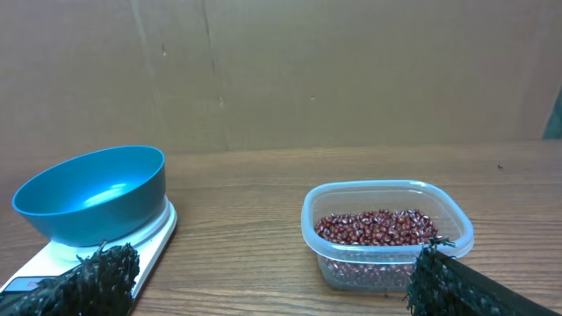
Please say whether the blue bowl at (92,193) lies to the right of the robot's hand.
(1) Yes (2) No
-> 2
how much further forward from fingertips to the blue bowl at (92,193)
(1) 45.4 centimeters (2) 17.4 centimeters (3) 28.1 centimeters
-> 3
